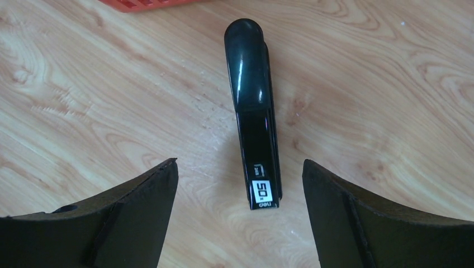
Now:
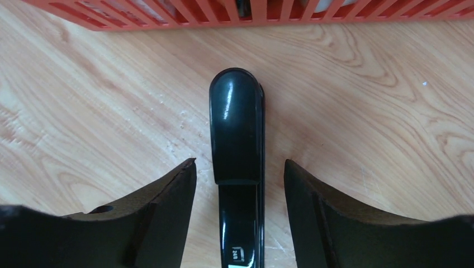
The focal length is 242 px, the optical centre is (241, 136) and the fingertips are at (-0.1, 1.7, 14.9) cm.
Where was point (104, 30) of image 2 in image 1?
[132, 11]
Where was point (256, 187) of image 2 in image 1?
[267, 110]
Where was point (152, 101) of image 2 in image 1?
[175, 66]
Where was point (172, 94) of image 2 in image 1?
[192, 58]
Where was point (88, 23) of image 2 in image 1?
[120, 4]
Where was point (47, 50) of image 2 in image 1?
[87, 35]
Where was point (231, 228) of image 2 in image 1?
[252, 149]
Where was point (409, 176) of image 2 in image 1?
[397, 103]
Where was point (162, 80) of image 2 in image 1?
[182, 48]
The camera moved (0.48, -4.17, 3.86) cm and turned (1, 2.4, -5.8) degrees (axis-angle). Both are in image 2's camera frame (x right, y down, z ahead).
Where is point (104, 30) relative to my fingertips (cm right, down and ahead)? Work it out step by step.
Match in image 1: (132, 11)
Lens distortion: small
Without the rotation = (132, 11) rotated by (-1, -2.4, 5.8) degrees = (134, 3)
Shift in x = 134 − 104 = 30 px
Pixels from centre = 134 − 241 = -107 px
Depth = (focal length × move right − pixels from centre × move ahead) / shift = (242 × 0.48 − (-107) × 3.86) / 30 = (116.16 − (-413.02)) / 30 = 529.18 / 30 = 17.6 cm
Right of the camera ≈ -10.1 cm
Down from the camera ≈ -7.8 cm
From the fingertips = (right, down, depth) − fingertips = (-10.1, -7.8, 17.6) − (-0.1, 1.7, 14.9) = (-10.0, -9.5, 2.7) cm
Would the fingertips close on that exact spot? no
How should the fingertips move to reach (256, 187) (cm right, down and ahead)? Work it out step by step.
Match in image 1: (267, 110)
Lens distortion: small
Without the rotation = (267, 110) rotated by (-1, -2.4, 5.8) degrees = (259, 117)
Shift in y = 117 − 187 = -70 px
Pixels from centre = 117 − 136 = -19 px
Depth = (focal length × move down − pixels from centre × move ahead) / shift = (242 × (-4.17) − (-19) × 3.86) / (-70) = (-1009.14 − (-73.34)) / (-70) = -935.8 / (-70) = 13.4 cm
Right of the camera = (x − centre x) × depth / focal length = (256 − 241) × 13.4 / 242 = 0.8 cm
Down from the camera = (y − centre y) × depth / focal length = (187 − 136) × 13.4 / 242 = 2.8 cm
From the fingertips = (right, down, depth) − fingertips = (0.8, 2.8, 13.4) − (-0.1, 1.7, 14.9) = (0.9, 1.1, -1.5) cm
Would the fingertips close on that exact spot? yes
